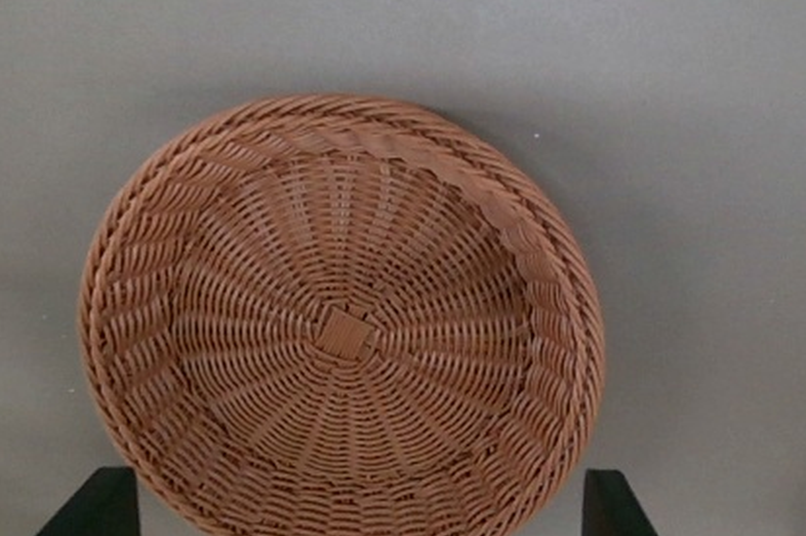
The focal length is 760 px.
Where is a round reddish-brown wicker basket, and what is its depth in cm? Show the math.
Position in the image: (342, 330)
Opposite edges: (80, 336), (602, 336)
Span in the image = 602 - 80 = 522 px
True span ≈ 28.7 cm
Distance = focal length * true span / span in the image = 760 * 28.7 / 522 = 41.8 cm
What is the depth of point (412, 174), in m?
0.424
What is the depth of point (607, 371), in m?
0.467
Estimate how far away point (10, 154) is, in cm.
45.6
